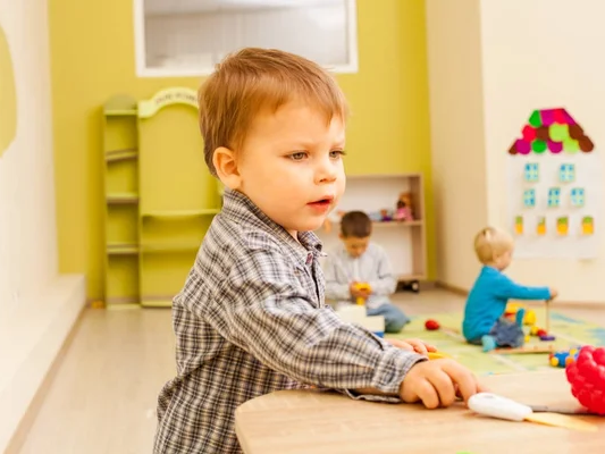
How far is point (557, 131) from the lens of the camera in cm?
486

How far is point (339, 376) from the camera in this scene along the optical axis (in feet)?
2.68

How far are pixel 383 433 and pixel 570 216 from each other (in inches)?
174

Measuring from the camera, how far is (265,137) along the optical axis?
0.97 meters

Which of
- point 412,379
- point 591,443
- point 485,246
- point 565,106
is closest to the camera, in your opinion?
point 591,443

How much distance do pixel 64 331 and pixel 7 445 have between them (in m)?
1.82

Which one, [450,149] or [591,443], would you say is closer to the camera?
[591,443]

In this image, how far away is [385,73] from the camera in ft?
19.9

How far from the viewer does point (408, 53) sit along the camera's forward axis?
20.0 feet

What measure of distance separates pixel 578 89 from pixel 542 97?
208mm

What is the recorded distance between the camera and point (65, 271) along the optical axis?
587 cm

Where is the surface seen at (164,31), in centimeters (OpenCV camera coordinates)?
(-96, -136, 590)

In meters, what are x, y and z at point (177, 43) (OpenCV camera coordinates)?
(-0.87, -1.27, 5.90)

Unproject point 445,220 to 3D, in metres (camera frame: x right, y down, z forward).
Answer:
(1.01, -0.04, 5.95)

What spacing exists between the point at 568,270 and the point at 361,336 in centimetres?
430

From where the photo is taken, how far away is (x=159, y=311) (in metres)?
5.37

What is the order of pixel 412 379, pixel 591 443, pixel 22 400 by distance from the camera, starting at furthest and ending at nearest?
pixel 22 400
pixel 412 379
pixel 591 443

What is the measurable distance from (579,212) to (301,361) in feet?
14.1

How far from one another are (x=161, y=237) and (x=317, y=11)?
6.30 feet

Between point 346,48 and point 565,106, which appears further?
point 346,48

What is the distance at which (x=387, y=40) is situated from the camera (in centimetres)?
607

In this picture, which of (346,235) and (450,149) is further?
(450,149)

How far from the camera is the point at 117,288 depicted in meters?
5.73
